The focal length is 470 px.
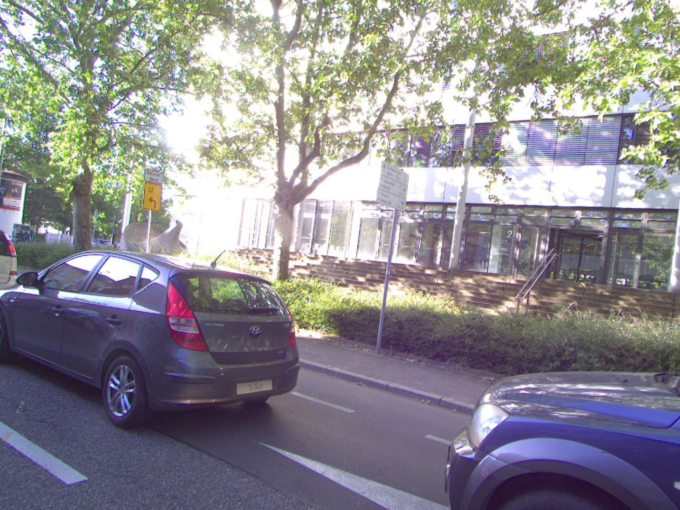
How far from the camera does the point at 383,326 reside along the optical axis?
364 inches

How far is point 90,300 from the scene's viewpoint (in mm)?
4721

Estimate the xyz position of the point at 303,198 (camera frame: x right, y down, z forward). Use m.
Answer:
(-0.89, -1.38, 12.12)

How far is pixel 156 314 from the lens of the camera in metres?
4.08

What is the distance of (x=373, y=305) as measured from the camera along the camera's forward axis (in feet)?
34.2

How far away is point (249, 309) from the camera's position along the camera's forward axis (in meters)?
4.61

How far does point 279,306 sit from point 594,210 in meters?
18.2

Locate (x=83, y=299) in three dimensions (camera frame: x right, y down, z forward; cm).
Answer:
(-247, 42, 476)

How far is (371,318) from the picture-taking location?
9952 mm

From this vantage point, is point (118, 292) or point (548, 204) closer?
point (118, 292)

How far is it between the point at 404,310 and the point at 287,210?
4.02 m

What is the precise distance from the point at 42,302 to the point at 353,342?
5870mm

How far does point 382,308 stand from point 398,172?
259 centimetres

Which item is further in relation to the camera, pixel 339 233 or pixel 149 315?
pixel 339 233

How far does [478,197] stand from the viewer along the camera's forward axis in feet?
71.5

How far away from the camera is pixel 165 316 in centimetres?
405

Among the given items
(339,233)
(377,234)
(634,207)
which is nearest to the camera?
(634,207)

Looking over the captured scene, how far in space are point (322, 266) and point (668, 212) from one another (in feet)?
46.1

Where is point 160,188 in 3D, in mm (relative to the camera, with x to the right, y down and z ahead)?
(-5062, -1811, 13928)

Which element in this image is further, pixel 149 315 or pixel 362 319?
pixel 362 319

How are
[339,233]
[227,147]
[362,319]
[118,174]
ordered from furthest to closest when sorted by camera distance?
[339,233]
[118,174]
[227,147]
[362,319]

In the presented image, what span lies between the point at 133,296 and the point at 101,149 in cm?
1614

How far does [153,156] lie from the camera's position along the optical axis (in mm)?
20049
